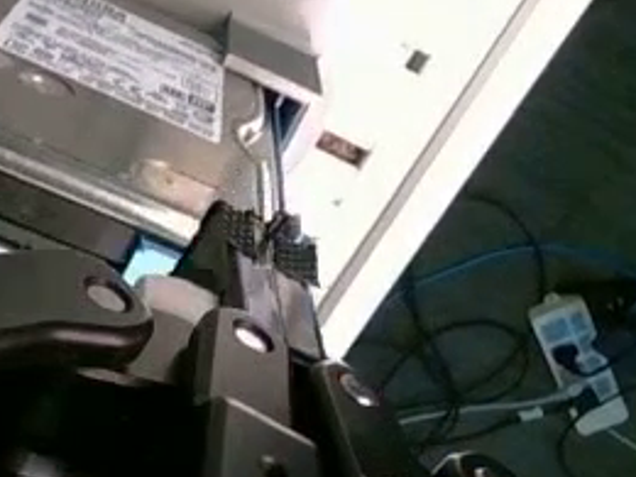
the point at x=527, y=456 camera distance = 58 in
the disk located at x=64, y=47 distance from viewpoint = 10 in
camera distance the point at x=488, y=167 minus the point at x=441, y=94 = 35 in
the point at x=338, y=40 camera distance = 13 in
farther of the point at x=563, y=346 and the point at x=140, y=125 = the point at x=563, y=346
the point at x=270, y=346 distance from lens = 5 in
